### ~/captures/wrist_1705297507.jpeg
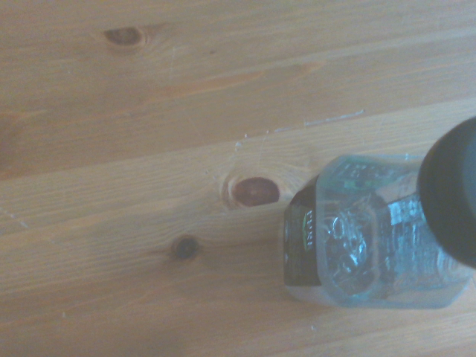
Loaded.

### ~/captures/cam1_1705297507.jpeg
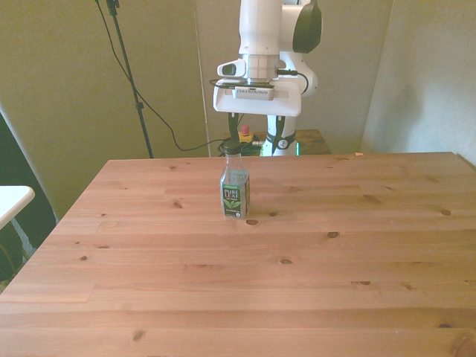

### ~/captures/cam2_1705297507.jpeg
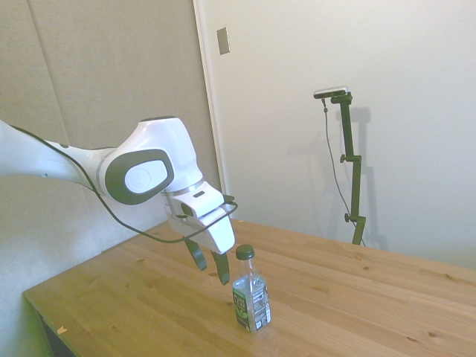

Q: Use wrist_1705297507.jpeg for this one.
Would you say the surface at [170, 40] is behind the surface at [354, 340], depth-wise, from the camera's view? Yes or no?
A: yes
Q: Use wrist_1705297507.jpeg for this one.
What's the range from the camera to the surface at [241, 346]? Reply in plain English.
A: Close to 27.4 centimetres.
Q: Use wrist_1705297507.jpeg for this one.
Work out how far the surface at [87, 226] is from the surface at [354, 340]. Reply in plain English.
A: Roughly 18.3 centimetres in a straight line.
